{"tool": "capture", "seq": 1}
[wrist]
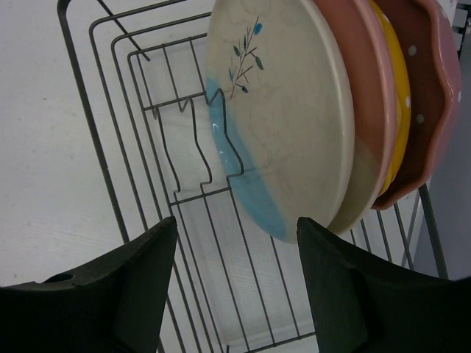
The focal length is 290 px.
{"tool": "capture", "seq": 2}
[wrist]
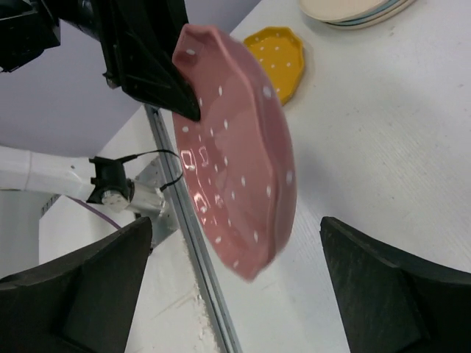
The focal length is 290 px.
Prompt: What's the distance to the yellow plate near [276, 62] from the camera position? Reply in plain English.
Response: Estimated at 0.540 m.

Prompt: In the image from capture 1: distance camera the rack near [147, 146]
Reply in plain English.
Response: Roughly 0.341 m from the viewpoint.

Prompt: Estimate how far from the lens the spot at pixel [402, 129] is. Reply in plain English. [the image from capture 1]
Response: It's roughly 0.167 m from the lens.

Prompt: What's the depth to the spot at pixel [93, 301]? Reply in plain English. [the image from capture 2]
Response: Roughly 0.090 m.

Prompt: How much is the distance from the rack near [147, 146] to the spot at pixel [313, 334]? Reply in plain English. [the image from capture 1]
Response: It comes to 0.304 m.

